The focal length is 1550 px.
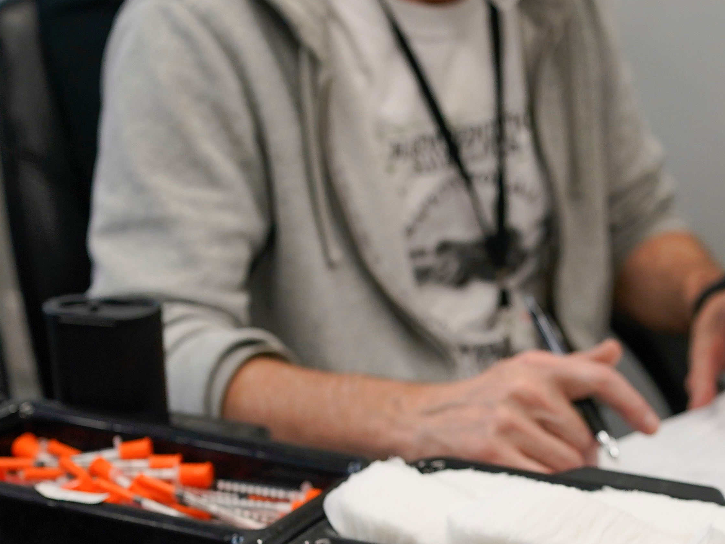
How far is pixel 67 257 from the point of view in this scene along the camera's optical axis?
1.94 metres

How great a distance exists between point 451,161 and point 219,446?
743 millimetres

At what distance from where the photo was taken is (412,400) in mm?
1451

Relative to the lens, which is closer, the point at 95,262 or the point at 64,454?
the point at 64,454

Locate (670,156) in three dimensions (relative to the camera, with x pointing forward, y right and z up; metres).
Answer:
(2.54, 0.51, 0.19)

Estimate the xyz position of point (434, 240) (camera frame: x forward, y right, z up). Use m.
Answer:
(1.84, 0.09, 0.04)

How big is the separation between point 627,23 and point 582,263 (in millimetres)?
673

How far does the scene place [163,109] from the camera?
5.62 ft

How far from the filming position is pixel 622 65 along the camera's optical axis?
2.07 metres

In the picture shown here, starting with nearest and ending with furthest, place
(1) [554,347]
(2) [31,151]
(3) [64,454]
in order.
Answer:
(3) [64,454] → (1) [554,347] → (2) [31,151]

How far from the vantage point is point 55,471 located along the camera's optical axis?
1.19 meters

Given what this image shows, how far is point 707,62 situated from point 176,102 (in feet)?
3.50

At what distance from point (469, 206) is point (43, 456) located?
78 cm

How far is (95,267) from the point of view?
1765 millimetres

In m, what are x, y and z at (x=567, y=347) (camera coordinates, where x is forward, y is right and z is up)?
(1.93, 0.26, -0.09)

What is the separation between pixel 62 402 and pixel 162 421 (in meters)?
0.08

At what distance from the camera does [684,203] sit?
2543 mm

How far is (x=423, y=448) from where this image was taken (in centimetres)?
138

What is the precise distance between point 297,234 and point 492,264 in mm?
256

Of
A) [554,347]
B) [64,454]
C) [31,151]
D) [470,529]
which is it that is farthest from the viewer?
[31,151]

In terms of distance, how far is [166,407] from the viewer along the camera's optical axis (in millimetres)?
1277

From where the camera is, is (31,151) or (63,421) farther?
(31,151)

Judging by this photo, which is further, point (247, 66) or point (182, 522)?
point (247, 66)
